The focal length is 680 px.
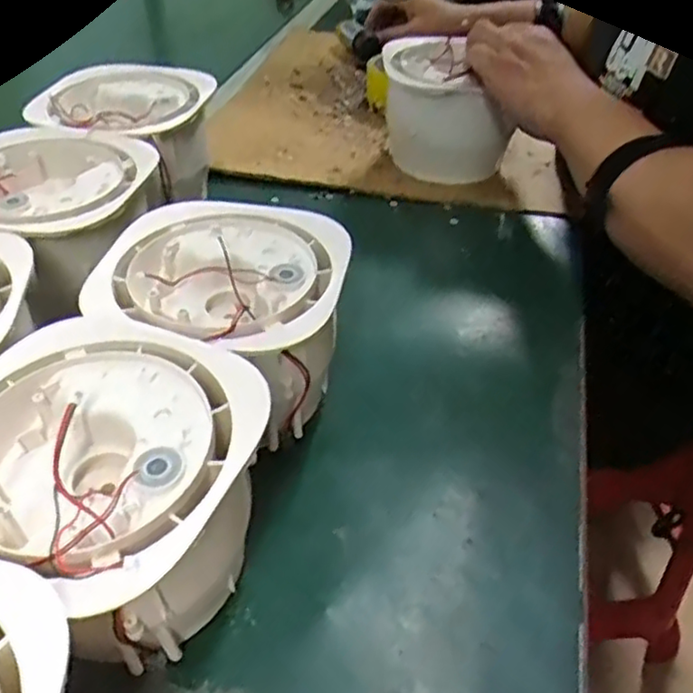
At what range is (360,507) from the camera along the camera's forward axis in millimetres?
391

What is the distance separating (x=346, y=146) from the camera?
75.1 cm

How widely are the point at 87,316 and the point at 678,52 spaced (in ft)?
1.703

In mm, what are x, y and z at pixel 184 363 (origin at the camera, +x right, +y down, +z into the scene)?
(-78, 8, 328)

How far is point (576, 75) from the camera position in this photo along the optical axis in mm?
609

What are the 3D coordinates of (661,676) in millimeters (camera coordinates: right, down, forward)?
(464, 486, 1007)

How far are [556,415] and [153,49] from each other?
5.351 ft

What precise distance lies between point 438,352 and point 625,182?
0.182 metres

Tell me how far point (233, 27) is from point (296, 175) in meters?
1.015

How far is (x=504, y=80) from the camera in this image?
25.05 inches

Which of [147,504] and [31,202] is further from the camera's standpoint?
[31,202]

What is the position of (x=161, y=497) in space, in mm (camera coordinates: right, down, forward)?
(-74, 60, 274)

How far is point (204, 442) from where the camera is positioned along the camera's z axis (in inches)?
11.60

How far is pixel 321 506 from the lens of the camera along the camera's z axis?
0.392 metres

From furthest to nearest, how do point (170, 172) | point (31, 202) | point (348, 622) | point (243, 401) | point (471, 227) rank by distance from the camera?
point (471, 227) > point (170, 172) > point (31, 202) > point (348, 622) > point (243, 401)

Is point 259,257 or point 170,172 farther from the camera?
point 170,172

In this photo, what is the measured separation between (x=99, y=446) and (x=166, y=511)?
68mm

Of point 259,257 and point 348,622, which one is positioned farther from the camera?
point 259,257

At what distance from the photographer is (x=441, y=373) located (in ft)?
1.575

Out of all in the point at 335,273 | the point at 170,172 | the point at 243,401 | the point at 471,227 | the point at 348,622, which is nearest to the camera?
the point at 243,401

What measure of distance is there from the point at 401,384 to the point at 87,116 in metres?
0.332

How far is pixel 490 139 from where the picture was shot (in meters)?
0.682

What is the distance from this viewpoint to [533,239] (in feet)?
2.085
